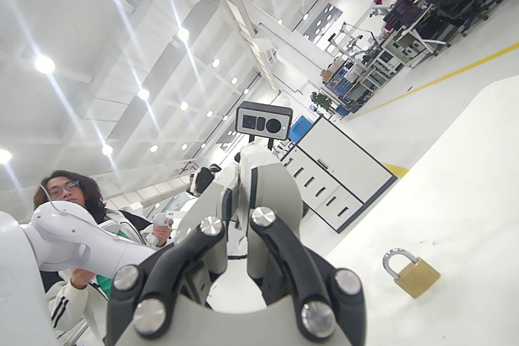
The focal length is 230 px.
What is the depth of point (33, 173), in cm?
361.3
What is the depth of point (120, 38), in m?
3.281
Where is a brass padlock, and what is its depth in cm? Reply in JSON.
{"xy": [418, 277], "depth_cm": 26.5}
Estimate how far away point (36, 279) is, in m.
0.356
